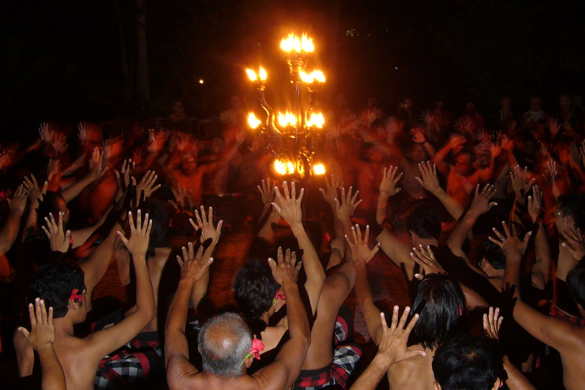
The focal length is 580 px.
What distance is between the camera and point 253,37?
2220 centimetres

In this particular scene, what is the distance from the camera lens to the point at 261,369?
3342 millimetres

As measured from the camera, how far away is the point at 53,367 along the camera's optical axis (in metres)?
3.20

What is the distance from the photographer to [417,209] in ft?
17.6

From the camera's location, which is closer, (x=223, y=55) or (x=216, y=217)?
(x=216, y=217)

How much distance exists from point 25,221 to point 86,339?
2.57 m

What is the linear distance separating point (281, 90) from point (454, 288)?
1242 centimetres

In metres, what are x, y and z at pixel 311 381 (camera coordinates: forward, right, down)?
(4.25, 0.14, 1.36)

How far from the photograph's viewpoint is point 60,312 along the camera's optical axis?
3.67m

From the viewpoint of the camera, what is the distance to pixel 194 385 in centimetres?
321

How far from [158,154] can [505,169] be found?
5756 mm

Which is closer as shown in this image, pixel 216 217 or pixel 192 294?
pixel 192 294

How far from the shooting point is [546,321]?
3.71 meters

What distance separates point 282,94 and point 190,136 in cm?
602

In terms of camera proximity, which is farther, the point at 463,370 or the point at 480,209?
the point at 480,209

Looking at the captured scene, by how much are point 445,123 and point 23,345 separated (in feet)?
36.9

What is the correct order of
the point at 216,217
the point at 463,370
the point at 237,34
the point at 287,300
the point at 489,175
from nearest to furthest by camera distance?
the point at 463,370 → the point at 287,300 → the point at 489,175 → the point at 216,217 → the point at 237,34

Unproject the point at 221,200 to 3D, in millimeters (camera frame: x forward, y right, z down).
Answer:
(10521, -1285, 91)

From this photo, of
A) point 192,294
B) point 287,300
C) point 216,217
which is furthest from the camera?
point 216,217

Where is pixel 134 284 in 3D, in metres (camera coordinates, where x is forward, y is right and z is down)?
(5.24, -1.43, 0.80)

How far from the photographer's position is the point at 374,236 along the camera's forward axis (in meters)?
6.37

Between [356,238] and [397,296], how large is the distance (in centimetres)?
331

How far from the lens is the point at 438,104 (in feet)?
44.9
